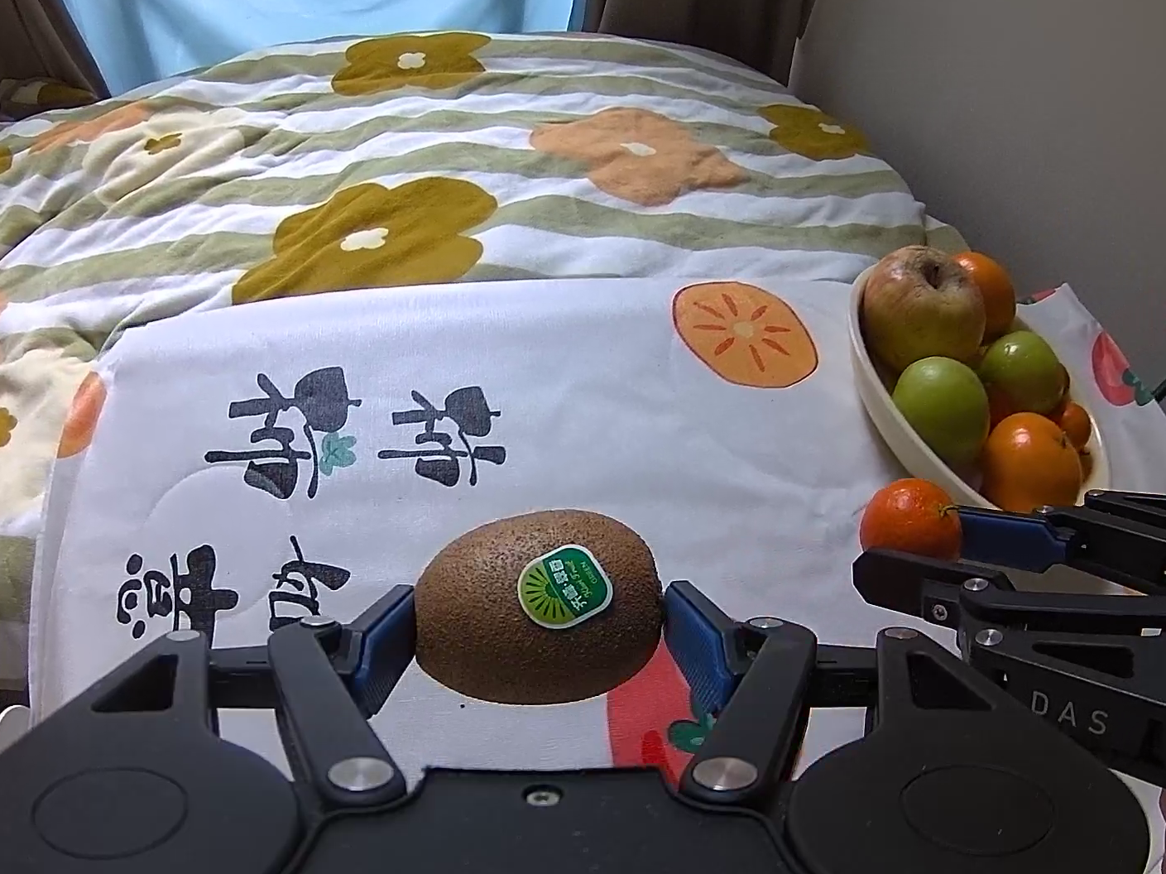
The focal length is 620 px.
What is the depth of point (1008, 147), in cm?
72.1
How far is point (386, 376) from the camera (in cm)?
27.6
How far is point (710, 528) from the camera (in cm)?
24.6
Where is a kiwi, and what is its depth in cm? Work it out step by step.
Pixel: (542, 605)
Opposite edges: (416, 611), (660, 603)
Span in pixels = sqrt((660 - 416)**2 + (611 - 603)**2) = 244 px
Actual span ~ 5.6 cm
Distance = focal length * actual span / span in pixels = 620 * 5.6 / 244 = 14.2 cm
